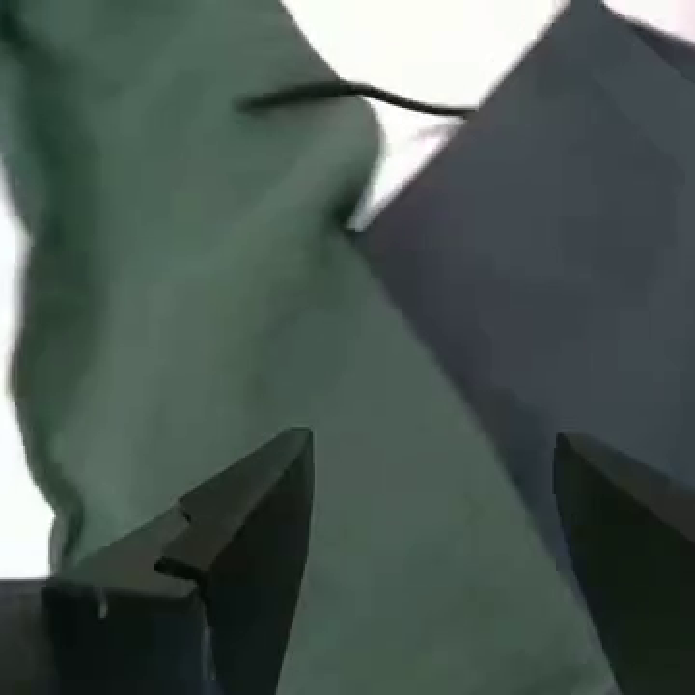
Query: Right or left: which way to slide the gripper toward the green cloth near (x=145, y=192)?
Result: Left
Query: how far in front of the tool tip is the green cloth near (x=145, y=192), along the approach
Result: Roughly 0.210 metres
